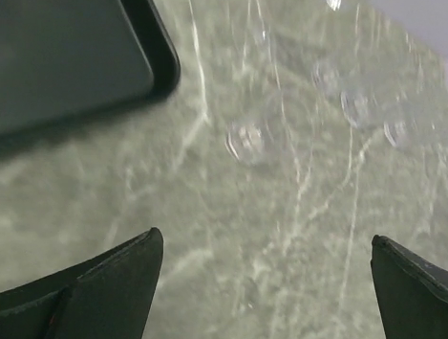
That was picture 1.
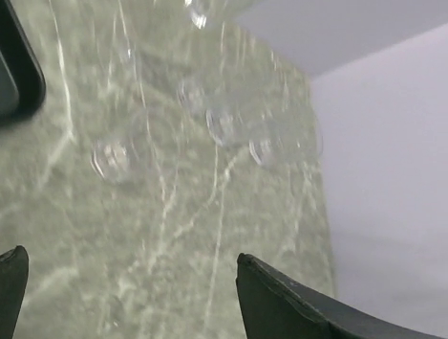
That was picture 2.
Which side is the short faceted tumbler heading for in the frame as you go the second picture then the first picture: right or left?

right

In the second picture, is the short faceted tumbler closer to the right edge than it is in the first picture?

no

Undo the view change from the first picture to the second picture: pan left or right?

left

